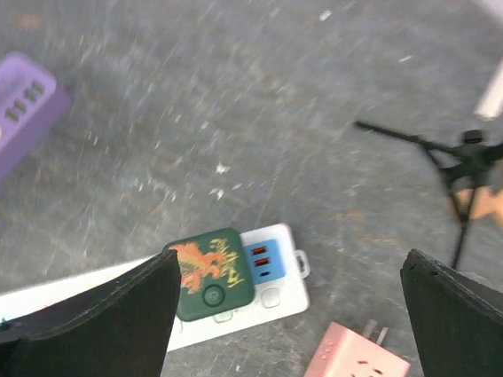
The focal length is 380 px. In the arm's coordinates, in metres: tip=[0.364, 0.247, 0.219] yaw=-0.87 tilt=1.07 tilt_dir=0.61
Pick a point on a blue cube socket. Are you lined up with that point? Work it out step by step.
Blue cube socket: at (262, 252)
Going straight down, the gripper lands at: (258, 271)
Error right in the image ≈ 0.002 m
Error up in the image ≈ 0.017 m
Image right, in the arm's axes = (cos(yaw), sin(yaw)) = (cos(-0.87), sin(-0.87)) = (0.645, -0.764)
Image up, in the arm's axes = (-sin(yaw), cos(yaw)) = (0.764, 0.645)
Move = error right × image right + error up × image up = 0.002 × (0.645, -0.764) + 0.017 × (0.764, 0.645) = (0.014, 0.009) m
New position = tip + move = (0.364, 0.247) + (0.014, 0.009) = (0.378, 0.256) m
Distance to move = √(0.014² + 0.009²) = 0.017 m
Lined up (within 0.02 m)? 0.017 < 0.02, so yes
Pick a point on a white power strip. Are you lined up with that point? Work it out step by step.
White power strip: at (282, 301)
Going straight down, the gripper lands at: (258, 271)
Error right in the image ≈ 0.021 m
Error up in the image ≈ -0.025 m
Image right, in the arm's axes = (cos(yaw), sin(yaw)) = (cos(-0.87), sin(-0.87)) = (0.645, -0.764)
Image up, in the arm's axes = (-sin(yaw), cos(yaw)) = (0.764, 0.645)
Move = error right × image right + error up × image up = 0.021 × (0.645, -0.764) + (-0.025) × (0.764, 0.645) = (-0.006, -0.032) m
New position = tip + move = (0.364, 0.247) + (-0.006, -0.032) = (0.358, 0.215) m
Distance to move = √((-0.006)² + (-0.032)²) = 0.033 m
Lined up (within 0.02 m)? 0.033 ≥ 0.02, so no
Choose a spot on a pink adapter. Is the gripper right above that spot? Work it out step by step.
Pink adapter: at (356, 373)
Going straight down, the gripper lands at: (258, 271)
Error right in the image ≈ 0.075 m
Error up in the image ≈ -0.079 m
Image right, in the arm's axes = (cos(yaw), sin(yaw)) = (cos(-0.87), sin(-0.87)) = (0.645, -0.764)
Image up, in the arm's axes = (-sin(yaw), cos(yaw)) = (0.764, 0.645)
Move = error right × image right + error up × image up = 0.075 × (0.645, -0.764) + (-0.079) × (0.764, 0.645) = (-0.012, -0.108) m
New position = tip + move = (0.364, 0.247) + (-0.012, -0.108) = (0.352, 0.139) m
Distance to move = √((-0.012)² + (-0.108)²) = 0.109 m
Lined up (within 0.02 m)? 0.109 ≥ 0.02, so no
